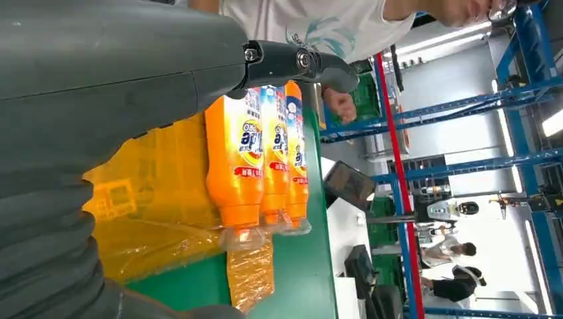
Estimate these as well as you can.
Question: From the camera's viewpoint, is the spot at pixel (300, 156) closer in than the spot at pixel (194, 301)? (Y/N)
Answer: N.

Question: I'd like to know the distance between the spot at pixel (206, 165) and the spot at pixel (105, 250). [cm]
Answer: ~17.6 cm.

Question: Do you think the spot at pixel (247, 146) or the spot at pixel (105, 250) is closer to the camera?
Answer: The spot at pixel (105, 250).

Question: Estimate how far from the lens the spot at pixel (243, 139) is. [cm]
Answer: ~40.8 cm.

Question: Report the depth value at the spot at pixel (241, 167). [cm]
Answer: ~39.5 cm.

